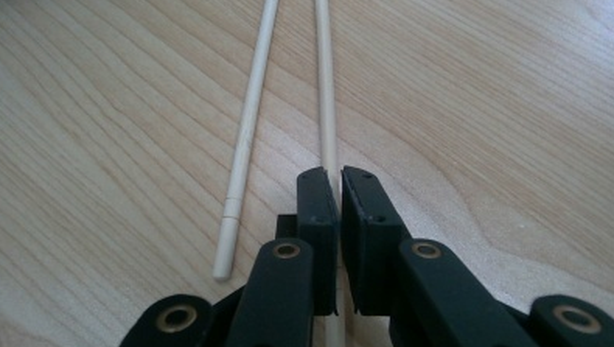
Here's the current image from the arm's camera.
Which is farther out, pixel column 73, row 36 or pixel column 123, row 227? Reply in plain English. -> Pixel column 73, row 36 is the more distant one.
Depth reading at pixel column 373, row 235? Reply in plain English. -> It's 7.3 cm away.
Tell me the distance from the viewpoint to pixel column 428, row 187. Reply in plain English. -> It's roughly 11.5 cm from the lens.
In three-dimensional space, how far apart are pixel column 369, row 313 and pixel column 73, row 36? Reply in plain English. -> It comes to 17.2 cm.
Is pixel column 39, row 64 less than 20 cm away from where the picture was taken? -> Yes
